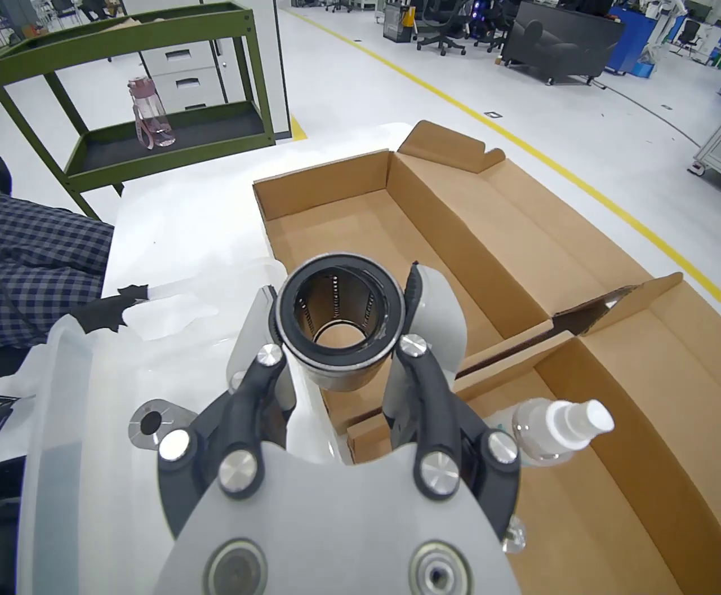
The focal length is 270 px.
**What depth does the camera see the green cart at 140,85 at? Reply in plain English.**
The picture puts the green cart at 140,85 at a depth of 0.81 meters.

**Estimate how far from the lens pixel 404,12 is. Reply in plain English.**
The distance from the camera to pixel 404,12 comes out to 3.24 meters.

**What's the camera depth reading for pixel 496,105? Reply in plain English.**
The z-distance from the camera to pixel 496,105 is 2.22 meters.

